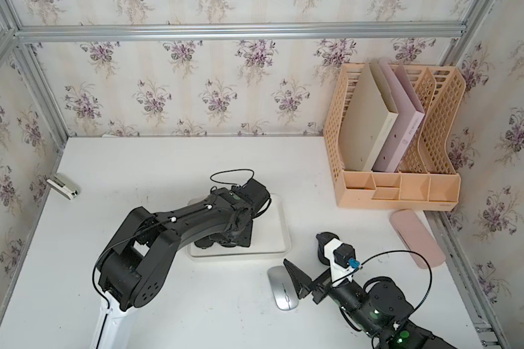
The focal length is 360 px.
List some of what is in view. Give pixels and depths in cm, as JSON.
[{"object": "peach plastic file organizer", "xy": [426, 177], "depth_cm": 101.5}, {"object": "beige folder", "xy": [367, 118], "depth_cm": 101.8}, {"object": "pink folder", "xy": [409, 119], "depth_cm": 88.2}]
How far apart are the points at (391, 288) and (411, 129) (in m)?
0.453
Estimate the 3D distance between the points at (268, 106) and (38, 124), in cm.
72.6
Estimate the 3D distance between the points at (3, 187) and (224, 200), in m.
0.623
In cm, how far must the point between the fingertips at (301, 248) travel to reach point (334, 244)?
11.4
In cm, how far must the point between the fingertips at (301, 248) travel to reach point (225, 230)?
18.1
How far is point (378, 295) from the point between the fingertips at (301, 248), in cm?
19.2
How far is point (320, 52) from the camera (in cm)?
106.0
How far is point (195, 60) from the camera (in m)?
1.074
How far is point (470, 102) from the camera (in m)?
0.997
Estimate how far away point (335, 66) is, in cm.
108.8
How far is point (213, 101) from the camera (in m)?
1.178
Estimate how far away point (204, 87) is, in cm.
113.9
